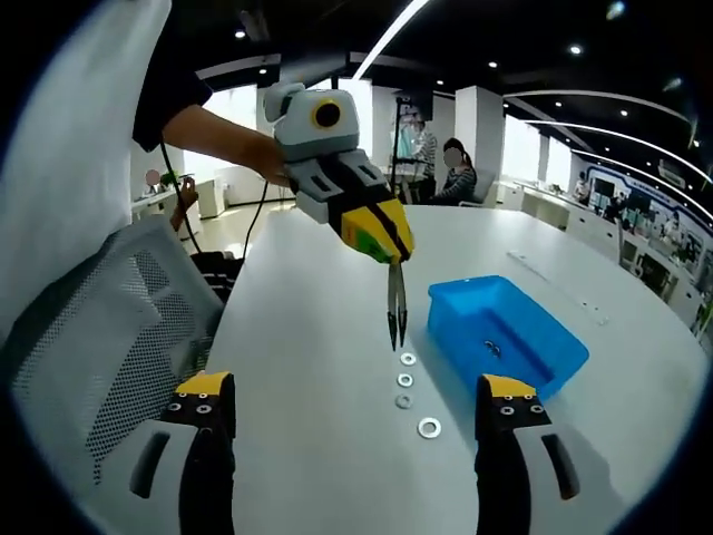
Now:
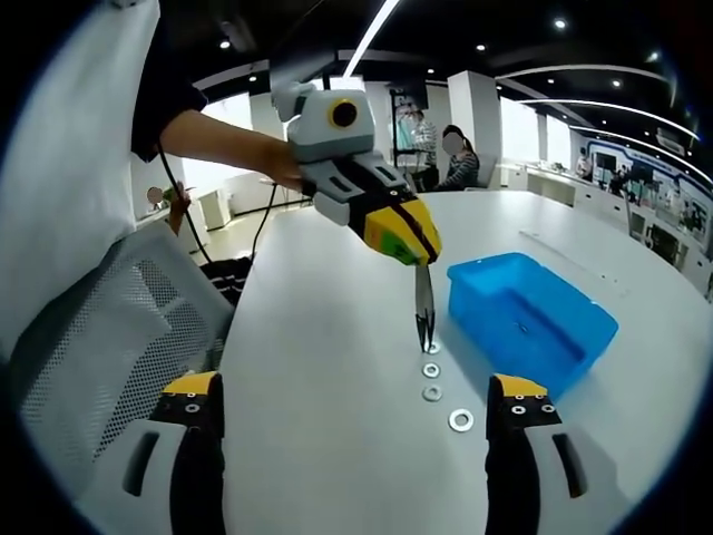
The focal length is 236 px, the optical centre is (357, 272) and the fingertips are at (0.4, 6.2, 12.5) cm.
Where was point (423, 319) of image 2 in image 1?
[395, 317]
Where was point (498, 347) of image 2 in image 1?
[471, 364]
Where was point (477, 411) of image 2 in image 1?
[445, 420]
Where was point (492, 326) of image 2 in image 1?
[468, 344]
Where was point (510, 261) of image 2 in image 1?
[491, 284]
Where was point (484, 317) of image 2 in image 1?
[460, 335]
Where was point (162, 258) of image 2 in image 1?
[158, 250]
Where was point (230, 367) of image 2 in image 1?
[216, 359]
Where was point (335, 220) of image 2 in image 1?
[316, 218]
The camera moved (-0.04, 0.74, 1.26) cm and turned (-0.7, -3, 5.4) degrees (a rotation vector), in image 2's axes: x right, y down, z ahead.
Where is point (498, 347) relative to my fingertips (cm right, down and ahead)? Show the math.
In image 1: (471, 364)
Lens distortion: too large to triangulate
Estimated depth ≈ 16.4 cm
Right of the camera ≈ 11.7 cm
Down from the camera ≈ 6.3 cm
From the fingertips = (right, down, depth) - fingertips = (11.7, 6.3, 16.4) - (0.4, 6.2, 12.5) = (11.3, 0.1, 3.9) cm
Between the fingers? no
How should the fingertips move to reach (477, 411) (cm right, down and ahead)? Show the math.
In image 1: (445, 420)
Lens distortion: too large to triangulate
Estimated depth ≈ 13.8 cm
Right of the camera ≈ 9.0 cm
Down from the camera ≈ 10.5 cm
From the fingertips = (right, down, depth) - fingertips = (9.0, 10.5, 13.8) - (0.4, 6.2, 12.5) = (8.6, 4.3, 1.3) cm
Between the fingers? no
